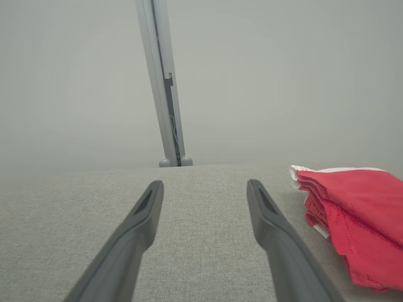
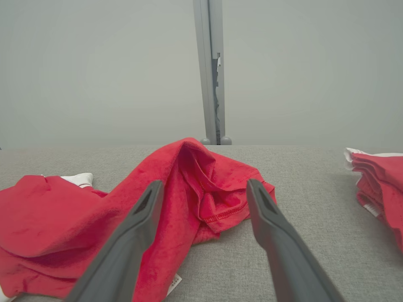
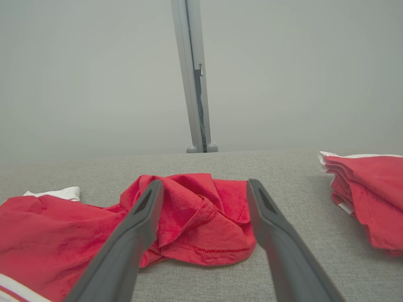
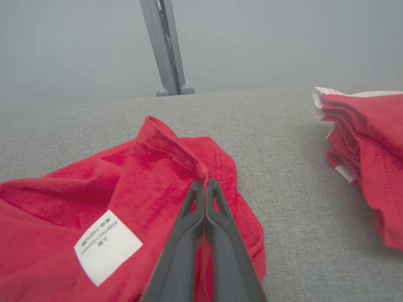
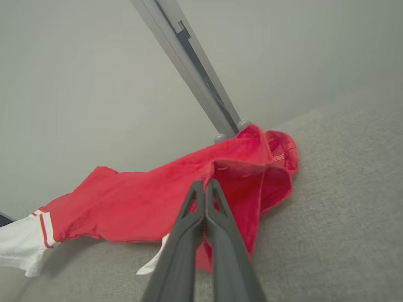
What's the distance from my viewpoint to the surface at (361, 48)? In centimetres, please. 42.3
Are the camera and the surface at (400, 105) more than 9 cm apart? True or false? True.
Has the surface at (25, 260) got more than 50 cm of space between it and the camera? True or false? False.
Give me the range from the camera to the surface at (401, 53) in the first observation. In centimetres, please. 55.0
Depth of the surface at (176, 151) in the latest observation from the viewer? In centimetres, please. 61.2
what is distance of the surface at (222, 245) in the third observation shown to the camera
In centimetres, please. 20.1
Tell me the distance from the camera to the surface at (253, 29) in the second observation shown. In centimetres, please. 56.9
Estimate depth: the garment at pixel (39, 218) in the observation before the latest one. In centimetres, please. 15.0
